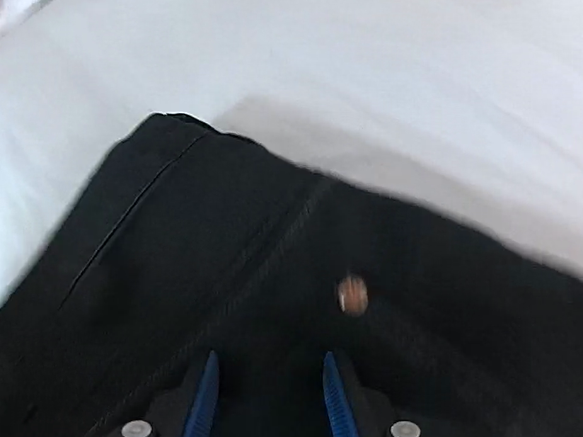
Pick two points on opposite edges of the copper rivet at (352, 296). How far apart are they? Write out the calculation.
Actual span ≈ 1.5 cm
Edges: (350, 274), (355, 316)
Span in pixels = √((355 − 350)² + (316 − 274)²) = 42 px
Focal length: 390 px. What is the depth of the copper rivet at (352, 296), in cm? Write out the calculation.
Depth = focal length × actual span / span in pixels = 390 × 1.5 / 42 = 13.9 cm
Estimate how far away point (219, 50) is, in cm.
28.3
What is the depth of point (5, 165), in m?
0.284
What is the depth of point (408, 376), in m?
0.119
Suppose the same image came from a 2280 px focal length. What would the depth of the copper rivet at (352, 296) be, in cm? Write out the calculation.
Depth = focal length × actual span / span in pixels = 2280 × 1.5 / 42 = 81.4 cm
